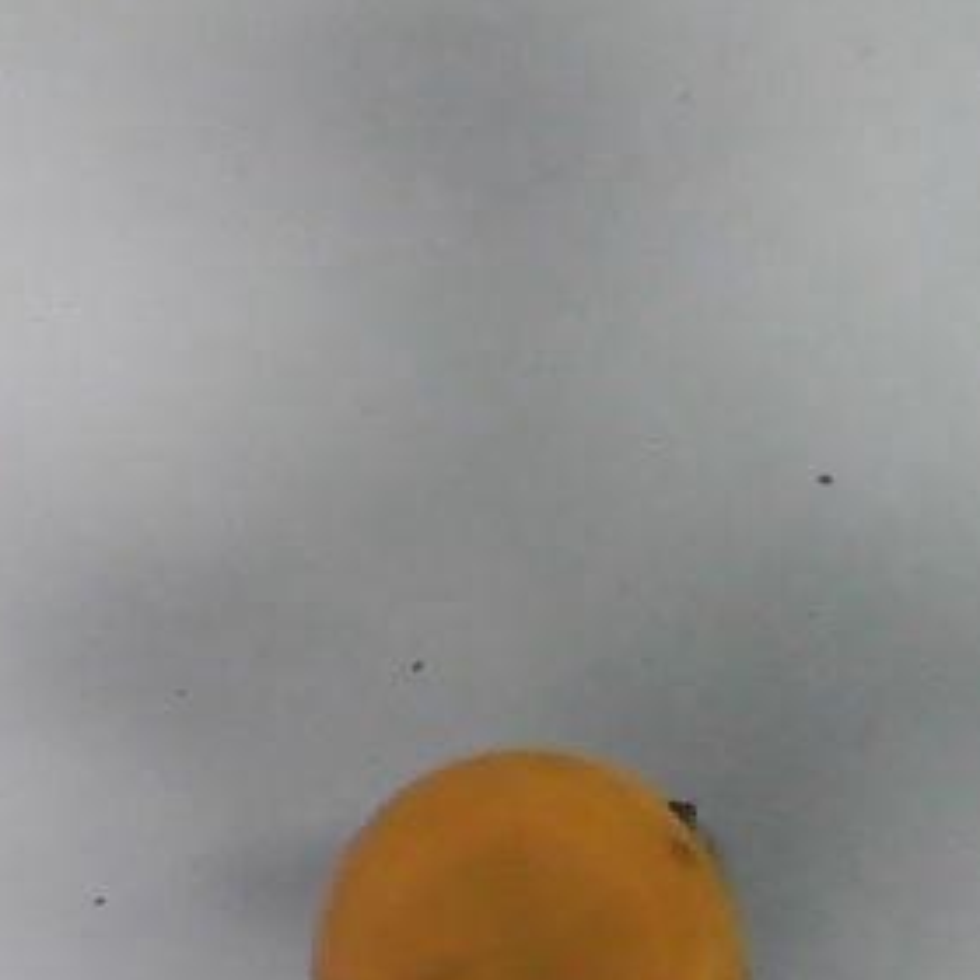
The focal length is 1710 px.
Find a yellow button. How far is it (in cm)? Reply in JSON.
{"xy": [533, 953], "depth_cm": 14.5}
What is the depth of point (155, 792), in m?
0.240
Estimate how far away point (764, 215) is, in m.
0.238
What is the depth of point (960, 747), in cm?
22.2
